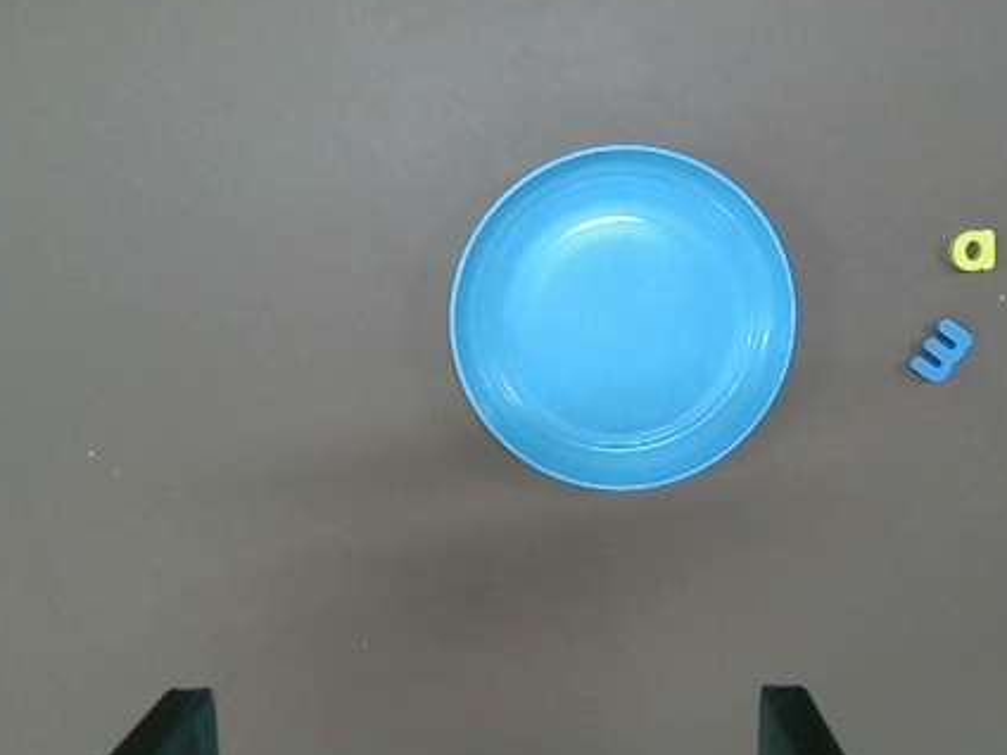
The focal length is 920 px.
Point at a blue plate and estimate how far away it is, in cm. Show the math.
Position in the image: (623, 290)
Edge pixels: (452, 316), (794, 316)
Size in pixels = 794 − 452 = 342 px
Real size ≈ 19.5 cm
Distance = focal length × real size / size in pixels = 920 × 19.5 / 342 = 52.5 cm
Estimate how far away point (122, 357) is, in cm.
54.0
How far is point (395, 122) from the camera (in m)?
0.525
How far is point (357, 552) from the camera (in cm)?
56.2
